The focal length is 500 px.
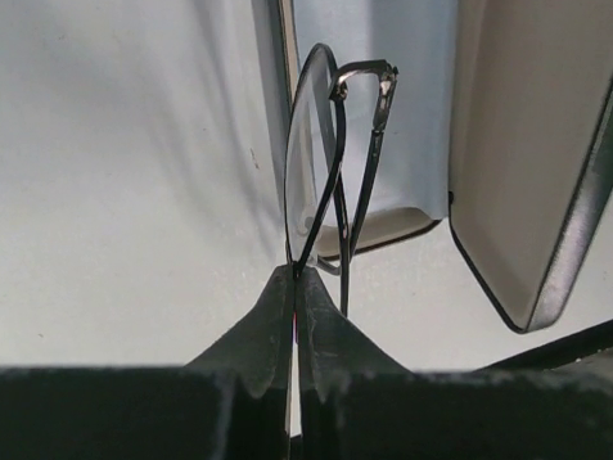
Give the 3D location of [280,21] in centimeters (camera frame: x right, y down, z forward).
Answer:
(-0.8, -6.7, 15.8)

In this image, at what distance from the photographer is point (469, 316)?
32.5 cm

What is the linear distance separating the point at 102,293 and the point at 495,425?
0.213 m

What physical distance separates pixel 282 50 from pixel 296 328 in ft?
0.347

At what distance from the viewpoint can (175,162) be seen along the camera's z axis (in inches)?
7.43

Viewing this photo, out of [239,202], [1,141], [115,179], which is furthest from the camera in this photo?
[239,202]

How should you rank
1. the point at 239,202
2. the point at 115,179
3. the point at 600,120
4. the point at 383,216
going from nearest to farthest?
the point at 600,120 → the point at 115,179 → the point at 239,202 → the point at 383,216

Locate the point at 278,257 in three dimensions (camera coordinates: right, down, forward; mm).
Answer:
(-13, 13, 238)

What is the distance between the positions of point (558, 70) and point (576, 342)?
0.332 m

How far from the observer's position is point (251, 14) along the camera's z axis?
0.162 metres

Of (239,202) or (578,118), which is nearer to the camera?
(578,118)

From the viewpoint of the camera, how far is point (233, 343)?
0.090 m

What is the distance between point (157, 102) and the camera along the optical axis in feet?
0.562

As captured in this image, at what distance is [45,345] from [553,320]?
21.4 cm

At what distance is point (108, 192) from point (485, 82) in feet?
0.475

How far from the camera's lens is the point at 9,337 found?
21.8 cm

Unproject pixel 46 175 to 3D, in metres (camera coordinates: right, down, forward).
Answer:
(-0.092, -0.019, 0.176)

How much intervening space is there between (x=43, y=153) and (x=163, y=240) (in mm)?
60

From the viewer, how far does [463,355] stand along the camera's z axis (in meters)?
0.356

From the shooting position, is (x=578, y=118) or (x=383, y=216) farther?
(x=383, y=216)

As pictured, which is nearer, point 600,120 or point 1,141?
point 600,120

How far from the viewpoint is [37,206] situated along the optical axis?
7.19 inches

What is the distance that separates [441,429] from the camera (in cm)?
3.3
